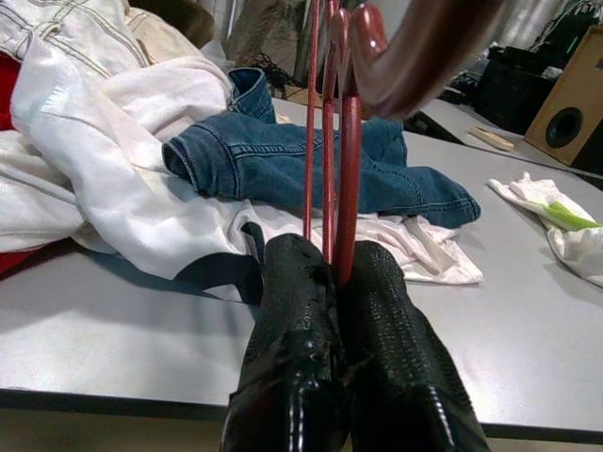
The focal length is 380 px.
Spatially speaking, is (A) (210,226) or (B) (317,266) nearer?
(B) (317,266)

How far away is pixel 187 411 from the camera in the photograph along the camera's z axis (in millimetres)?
210

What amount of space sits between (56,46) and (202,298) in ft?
0.818

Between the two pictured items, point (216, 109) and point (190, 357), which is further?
point (216, 109)

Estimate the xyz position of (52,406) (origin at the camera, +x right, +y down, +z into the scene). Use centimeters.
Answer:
(-12.5, 9.4, 19.7)

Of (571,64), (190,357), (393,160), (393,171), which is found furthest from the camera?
(571,64)

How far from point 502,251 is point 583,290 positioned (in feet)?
0.309

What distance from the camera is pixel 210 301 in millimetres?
272

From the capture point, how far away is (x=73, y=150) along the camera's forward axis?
9.05 inches

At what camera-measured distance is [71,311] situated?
235 millimetres

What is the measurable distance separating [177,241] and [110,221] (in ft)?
0.134

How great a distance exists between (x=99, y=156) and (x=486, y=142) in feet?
3.164

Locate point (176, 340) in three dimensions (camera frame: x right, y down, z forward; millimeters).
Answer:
(-75, 73, 238)

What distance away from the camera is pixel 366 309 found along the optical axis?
6.7cm

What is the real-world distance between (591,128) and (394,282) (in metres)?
1.167

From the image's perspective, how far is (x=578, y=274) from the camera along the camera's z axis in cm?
46.5

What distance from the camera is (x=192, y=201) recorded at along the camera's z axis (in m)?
0.272

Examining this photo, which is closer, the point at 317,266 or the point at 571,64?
the point at 317,266

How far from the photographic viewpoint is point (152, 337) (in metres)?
0.235

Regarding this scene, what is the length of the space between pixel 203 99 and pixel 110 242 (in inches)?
6.81

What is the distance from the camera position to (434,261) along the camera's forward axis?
37.8 centimetres

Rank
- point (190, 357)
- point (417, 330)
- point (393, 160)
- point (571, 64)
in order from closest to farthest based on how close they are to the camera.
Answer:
1. point (417, 330)
2. point (190, 357)
3. point (393, 160)
4. point (571, 64)

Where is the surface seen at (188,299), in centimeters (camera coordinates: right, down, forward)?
(-7.5, 5.4, 26.9)
